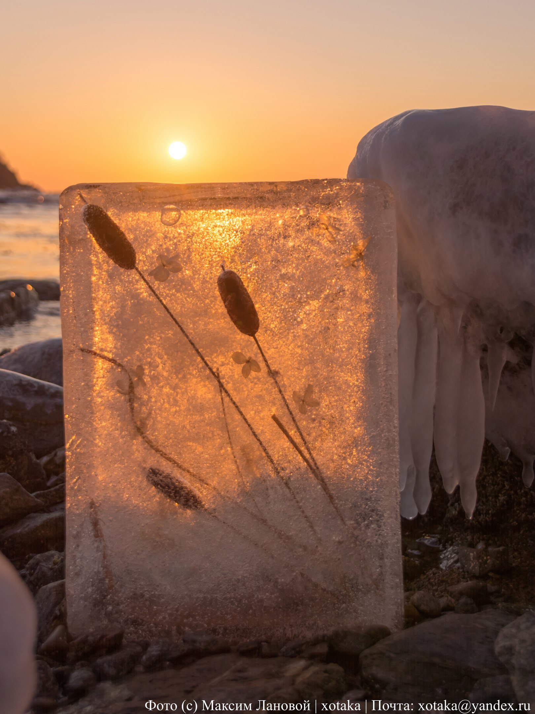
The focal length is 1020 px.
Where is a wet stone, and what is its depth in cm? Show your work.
Pixel: (50, 608)
Endpoints: (43, 641), (58, 580)
Size in the image = √((58 − 43)² + (641 − 580)²) = 63 px
Physical size ≈ 4.3 cm
Distance from the camera = focal length × physical size / size in the image = 1020 × 4.3 / 63 = 69.6 cm
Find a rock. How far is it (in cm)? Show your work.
Pixel: (436, 658)
Endpoints: (363, 680), (510, 621)
Size in the image = √((510 − 363)² + (680 − 621)²) = 158 px
Physical size ≈ 9.5 cm
Distance from the camera = focal length × physical size / size in the image = 1020 × 9.5 / 158 = 61.3 cm
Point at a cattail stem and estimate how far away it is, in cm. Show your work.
Pixel: (230, 400)
Endpoints: (136, 265), (318, 540)
Size in the image = √((318 − 136)² + (540 − 265)²) = 330 px
Physical size ≈ 21.7 cm
Distance from the camera = focal length × physical size / size in the image = 1020 × 21.7 / 330 = 67.1 cm
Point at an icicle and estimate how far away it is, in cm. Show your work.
Pixel: (423, 403)
Endpoints: (420, 512), (426, 300)
Size in the image = √((426 − 420)² + (512 − 300)²) = 212 px
Physical size ≈ 15.1 cm
Distance from the camera = focal length × physical size / size in the image = 1020 × 15.1 / 212 = 72.7 cm
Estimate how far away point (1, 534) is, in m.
0.812
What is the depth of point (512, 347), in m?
0.705
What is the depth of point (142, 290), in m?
0.668
